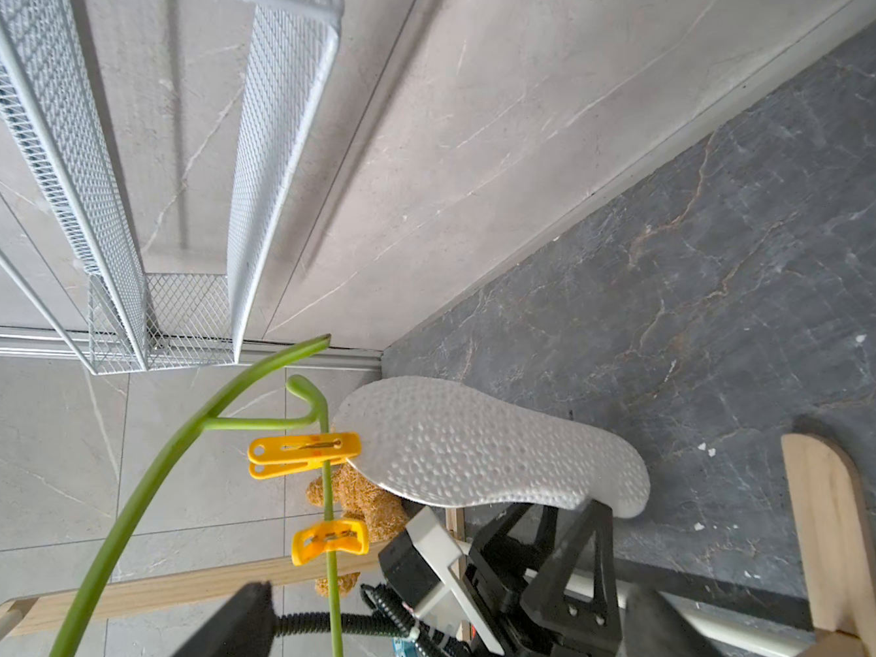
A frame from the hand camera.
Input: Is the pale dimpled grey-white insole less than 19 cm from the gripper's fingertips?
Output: yes
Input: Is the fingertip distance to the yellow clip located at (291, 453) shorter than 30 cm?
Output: yes
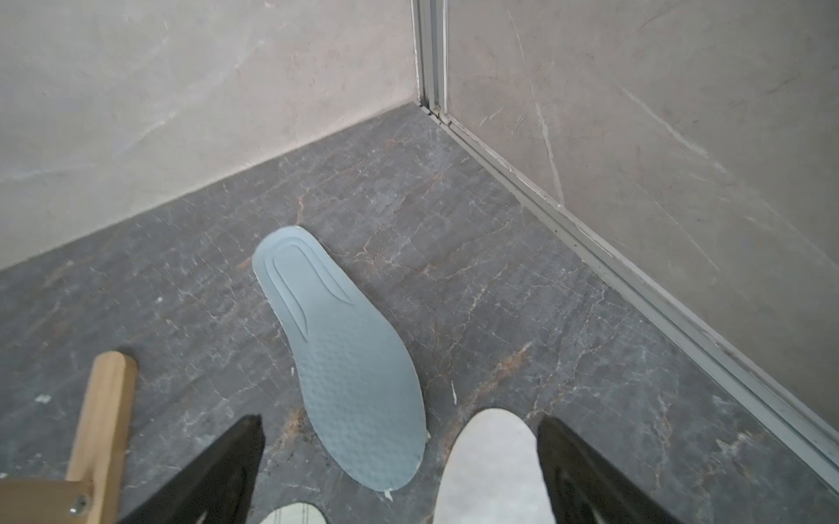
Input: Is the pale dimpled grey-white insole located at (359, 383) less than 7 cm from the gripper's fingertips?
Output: no
